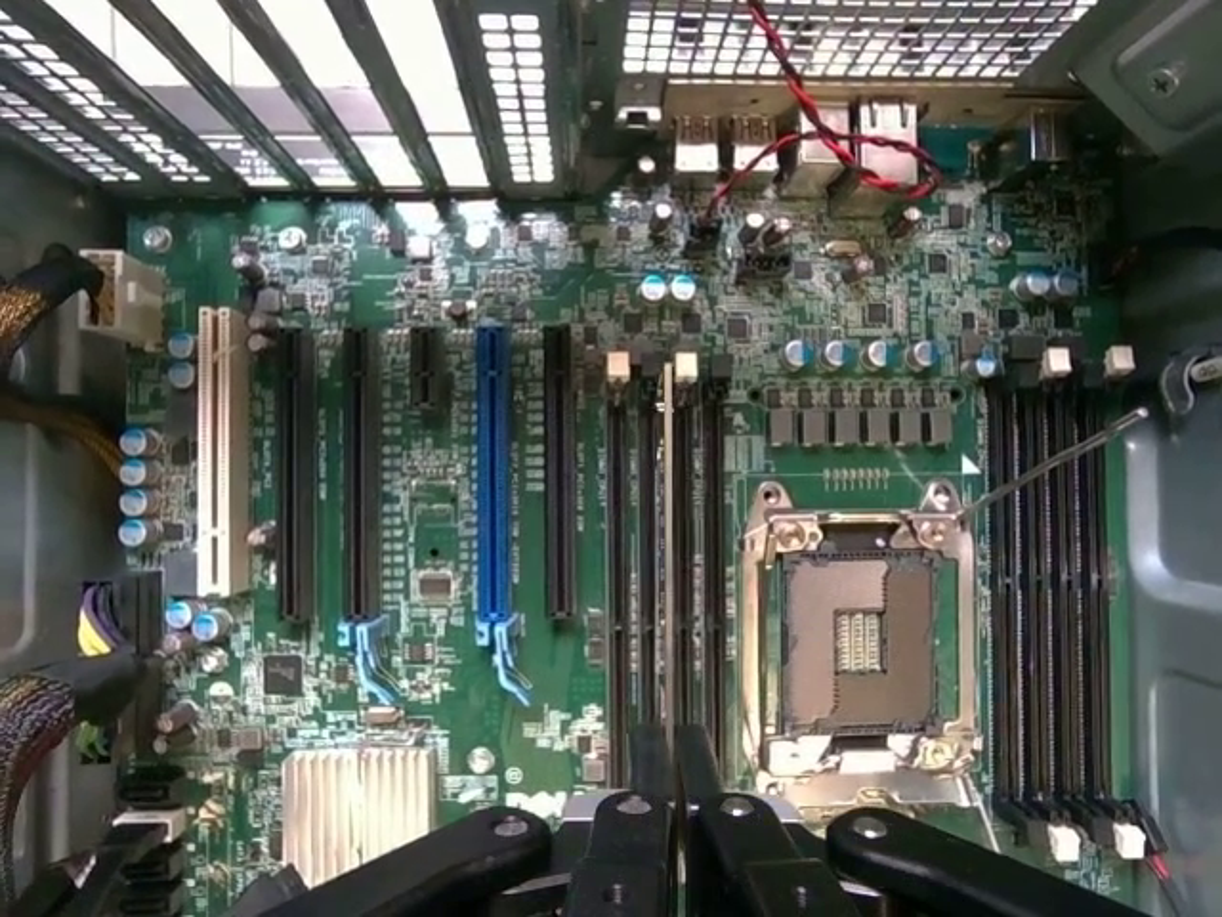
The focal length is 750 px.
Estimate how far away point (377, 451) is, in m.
0.235
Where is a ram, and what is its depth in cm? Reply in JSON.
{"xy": [671, 755], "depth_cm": 13.3}
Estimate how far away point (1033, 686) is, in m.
0.239
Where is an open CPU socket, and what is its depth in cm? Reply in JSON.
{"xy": [860, 640], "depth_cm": 24.1}
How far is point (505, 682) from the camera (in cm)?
22.0
